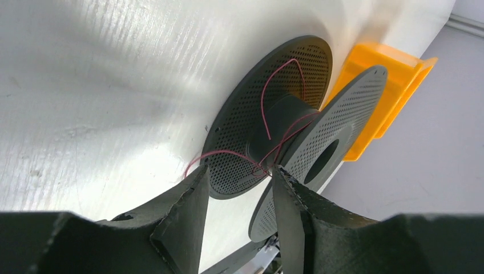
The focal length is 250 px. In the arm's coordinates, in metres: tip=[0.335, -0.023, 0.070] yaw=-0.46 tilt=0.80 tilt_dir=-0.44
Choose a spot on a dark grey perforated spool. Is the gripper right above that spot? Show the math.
Dark grey perforated spool: pixel (321, 145)
Where the gripper would land: (189, 126)
Offset right in the picture ≈ 0.069 m
Offset up in the picture ≈ -0.022 m
Picture right, in the arm's axes = (cos(yaw), sin(yaw)) = (cos(-0.46), sin(-0.46)) = (0.896, -0.444)
Picture up, in the arm's axes = (-sin(yaw), cos(yaw)) = (0.444, 0.896)
Move = offset right * picture right + offset up * picture up = 0.069 * (0.896, -0.444) + (-0.022) * (0.444, 0.896) = (0.052, -0.050) m
New position = tip + move = (0.335, -0.023) + (0.052, -0.050) = (0.387, -0.073) m
Length of the move = sqrt(0.052^2 + (-0.050)^2) = 0.072 m
Lined up (within 0.02 m)? 0.072 >= 0.02, so no
